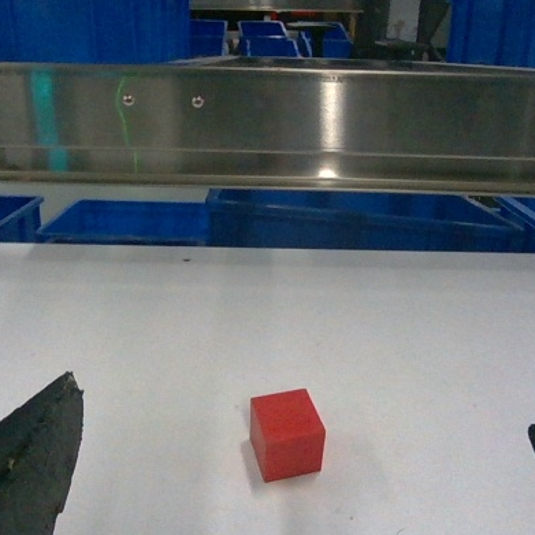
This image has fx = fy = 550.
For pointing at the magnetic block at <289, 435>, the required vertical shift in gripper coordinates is down.
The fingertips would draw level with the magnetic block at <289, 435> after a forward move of 0.14 m.
